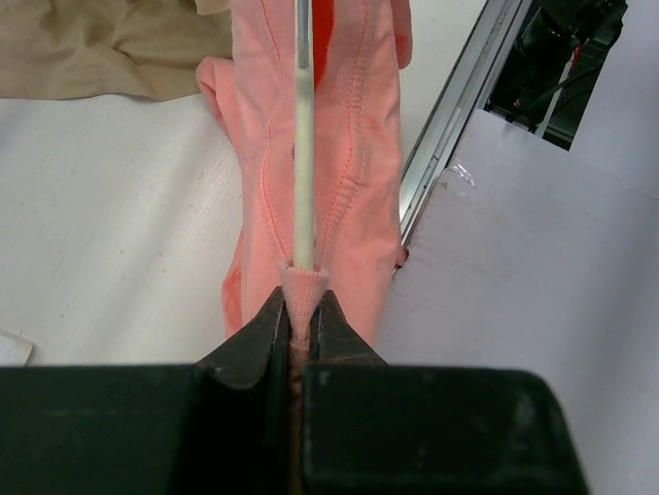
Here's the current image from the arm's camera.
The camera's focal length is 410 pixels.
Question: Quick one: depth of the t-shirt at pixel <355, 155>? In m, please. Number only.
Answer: 0.174

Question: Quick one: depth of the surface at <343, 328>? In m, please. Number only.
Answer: 0.102

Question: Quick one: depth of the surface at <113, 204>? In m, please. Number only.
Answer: 0.473

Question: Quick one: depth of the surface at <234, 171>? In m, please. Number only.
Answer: 0.482

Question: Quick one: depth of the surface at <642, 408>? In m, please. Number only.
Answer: 0.431

